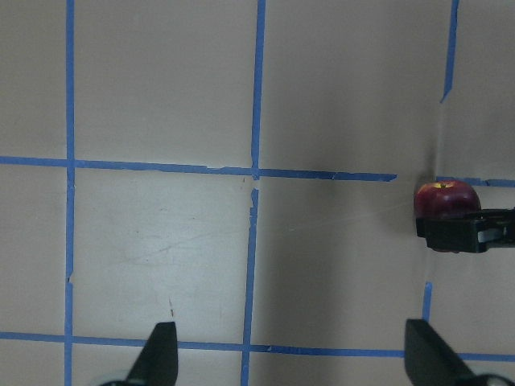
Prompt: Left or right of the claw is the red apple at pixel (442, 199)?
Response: right

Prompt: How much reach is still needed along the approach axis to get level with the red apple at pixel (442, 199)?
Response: 27.0 centimeters

